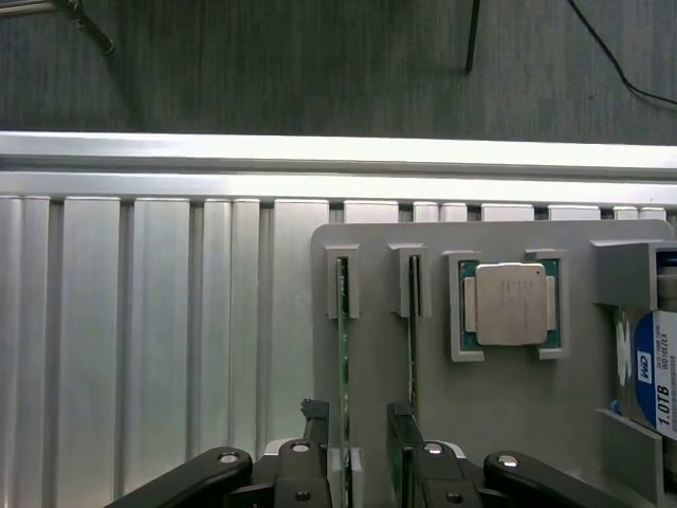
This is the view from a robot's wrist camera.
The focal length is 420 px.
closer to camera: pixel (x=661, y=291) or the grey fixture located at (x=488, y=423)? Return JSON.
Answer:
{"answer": "pixel (x=661, y=291)"}
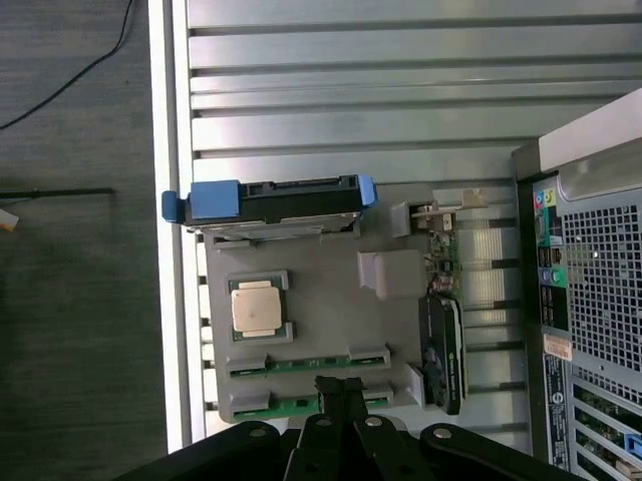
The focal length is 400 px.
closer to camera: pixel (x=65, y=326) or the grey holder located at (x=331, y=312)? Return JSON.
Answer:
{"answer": "grey holder located at (x=331, y=312)"}
